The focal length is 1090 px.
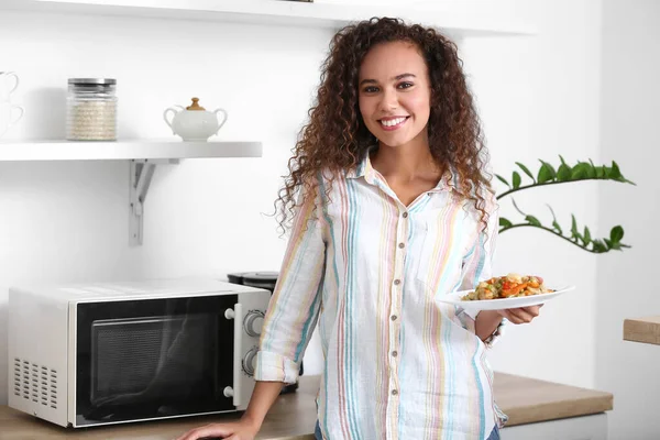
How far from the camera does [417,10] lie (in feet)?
8.27

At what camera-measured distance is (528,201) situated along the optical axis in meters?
3.06

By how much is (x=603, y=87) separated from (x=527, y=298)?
1550mm

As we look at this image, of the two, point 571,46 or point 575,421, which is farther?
point 571,46

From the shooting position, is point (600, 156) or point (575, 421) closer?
point (575, 421)

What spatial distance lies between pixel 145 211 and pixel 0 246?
333 mm

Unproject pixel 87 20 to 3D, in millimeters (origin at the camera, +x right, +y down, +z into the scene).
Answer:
(-528, -435, 2369)

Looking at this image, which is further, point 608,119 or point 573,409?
point 608,119

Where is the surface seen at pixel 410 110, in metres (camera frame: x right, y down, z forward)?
(0.14, -0.19, 1.91)

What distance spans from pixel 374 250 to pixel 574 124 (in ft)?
4.61

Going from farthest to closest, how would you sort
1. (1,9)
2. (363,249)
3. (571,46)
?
(571,46) > (1,9) > (363,249)

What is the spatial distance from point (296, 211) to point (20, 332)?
659 mm

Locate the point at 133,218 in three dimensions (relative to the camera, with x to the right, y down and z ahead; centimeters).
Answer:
(-44, 0, 245)

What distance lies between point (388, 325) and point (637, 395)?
169 centimetres

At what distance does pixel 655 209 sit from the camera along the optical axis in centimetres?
331

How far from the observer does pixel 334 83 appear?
1.98 metres

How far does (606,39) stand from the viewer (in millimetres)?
3160

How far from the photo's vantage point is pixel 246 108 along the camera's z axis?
2.59m

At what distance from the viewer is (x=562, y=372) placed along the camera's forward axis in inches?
125

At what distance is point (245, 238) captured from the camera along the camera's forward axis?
2627 millimetres

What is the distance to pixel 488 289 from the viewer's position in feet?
6.00

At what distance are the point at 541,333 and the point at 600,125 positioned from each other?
2.07ft

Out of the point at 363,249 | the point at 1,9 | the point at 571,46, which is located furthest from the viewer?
the point at 571,46
